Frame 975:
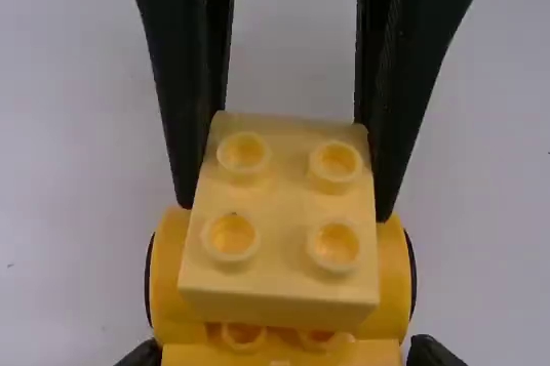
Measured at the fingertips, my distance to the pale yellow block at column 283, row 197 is 4.3 cm.
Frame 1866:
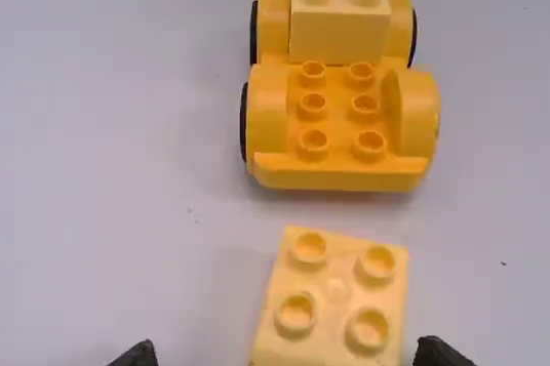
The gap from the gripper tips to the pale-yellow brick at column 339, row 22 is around 10.2 cm.
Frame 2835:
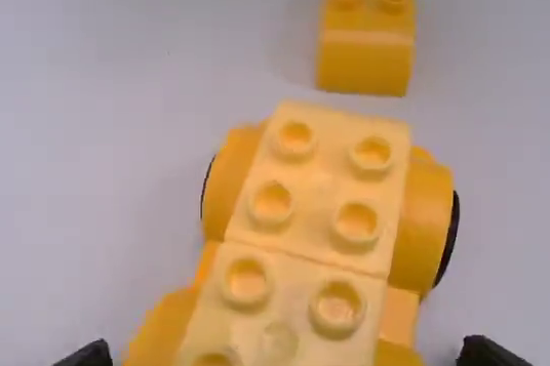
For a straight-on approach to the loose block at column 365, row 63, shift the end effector 2.7 cm to the right and 5.9 cm up.
